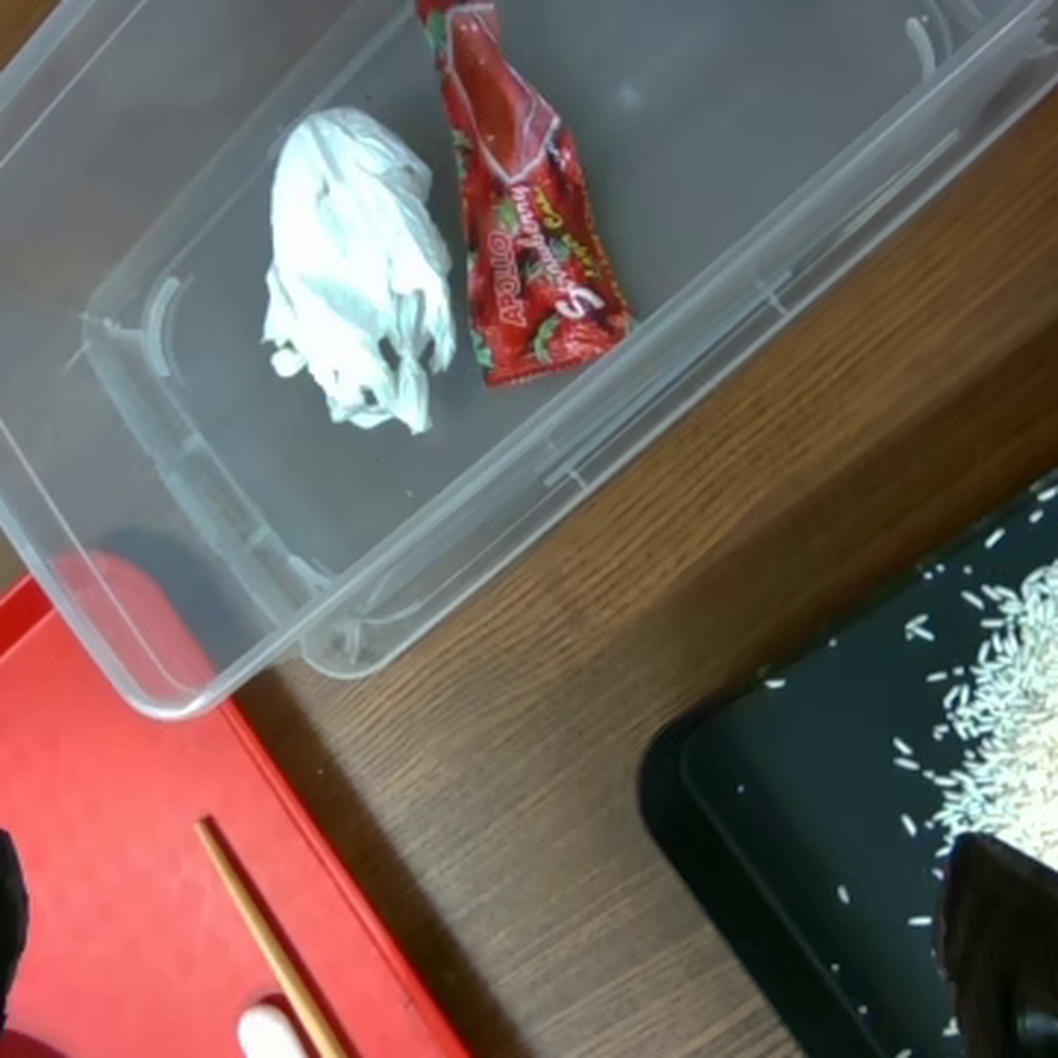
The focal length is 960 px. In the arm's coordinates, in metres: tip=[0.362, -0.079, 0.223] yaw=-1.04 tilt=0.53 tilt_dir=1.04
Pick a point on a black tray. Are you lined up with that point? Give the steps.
Black tray: pixel (777, 794)
Where the gripper would land: (676, 652)
Error right in the picture ≈ 0.031 m
Error up in the picture ≈ -0.045 m
Picture right, in the arm's axes = (cos(yaw), sin(yaw)) = (cos(-1.04), sin(-1.04)) = (0.506, -0.862)
Picture up, in the arm's axes = (-sin(yaw), cos(yaw)) = (0.862, 0.506)
Move = error right · picture right + error up · picture up = 0.031 · (0.506, -0.862) + (-0.045) · (0.862, 0.506) = (-0.023, -0.049) m
Target = tip + move = (0.362, -0.079) + (-0.023, -0.049) = (0.339, -0.128) m
Distance to move = √((-0.023)² + (-0.049)²) = 0.054 m
Lined up (within 0.02 m)? 0.054 ≥ 0.02, so no
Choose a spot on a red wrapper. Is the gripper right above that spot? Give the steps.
Red wrapper: pixel (551, 318)
Where the gripper would land: (676, 652)
Error right in the picture ≈ -0.037 m
Error up in the picture ≈ 0.107 m
Picture right, in the arm's axes = (cos(yaw), sin(yaw)) = (cos(-1.04), sin(-1.04)) = (0.506, -0.862)
Picture up, in the arm's axes = (-sin(yaw), cos(yaw)) = (0.862, 0.506)
Move = error right · picture right + error up · picture up = -0.037 · (0.506, -0.862) + 0.107 · (0.862, 0.506) = (0.074, 0.086) m
Target = tip + move = (0.362, -0.079) + (0.074, 0.086) = (0.436, 0.007) m
Distance to move = √(0.074² + 0.086²) = 0.113 m
Lined up (within 0.02 m)? 0.113 ≥ 0.02, so no
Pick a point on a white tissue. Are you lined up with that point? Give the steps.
White tissue: pixel (360, 254)
Where the gripper would land: (676, 652)
Error right in the picture ≈ -0.100 m
Error up in the picture ≈ 0.132 m
Picture right, in the arm's axes = (cos(yaw), sin(yaw)) = (cos(-1.04), sin(-1.04)) = (0.506, -0.862)
Picture up, in the arm's axes = (-sin(yaw), cos(yaw)) = (0.862, 0.506)
Move = error right · picture right + error up · picture up = -0.100 · (0.506, -0.862) + 0.132 · (0.862, 0.506) = (0.063, 0.153) m
Target = tip + move = (0.362, -0.079) + (0.063, 0.153) = (0.425, 0.074) m
Distance to move = √(0.063² + 0.153²) = 0.165 m
Lined up (within 0.02 m)? 0.165 ≥ 0.02, so no
